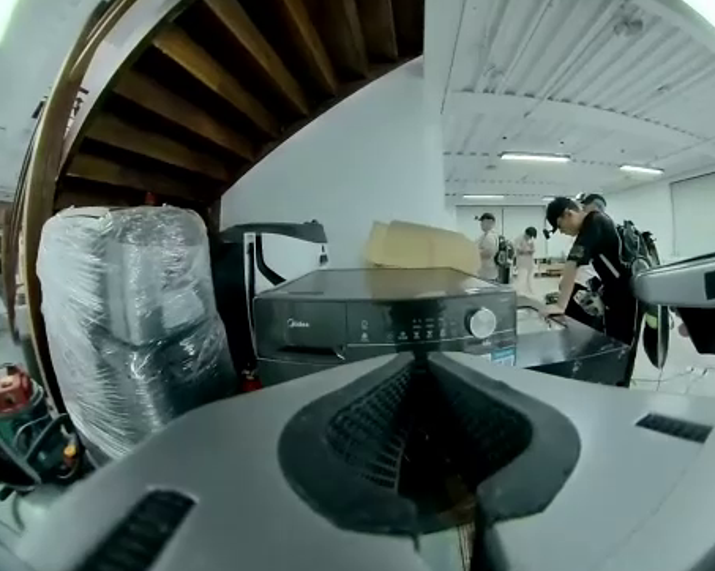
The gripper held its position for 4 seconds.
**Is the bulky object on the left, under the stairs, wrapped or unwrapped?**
It is wrapped in clear plastic film.

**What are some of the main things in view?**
Staircase, Midea appliance, plastic-wrapped object, people, ceiling lights

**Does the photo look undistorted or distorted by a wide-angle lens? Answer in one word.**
Distorted

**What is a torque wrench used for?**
It is used to tighten a nut or bolt to a set torque.

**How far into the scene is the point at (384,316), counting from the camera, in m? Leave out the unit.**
0.48

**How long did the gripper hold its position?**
4 seconds

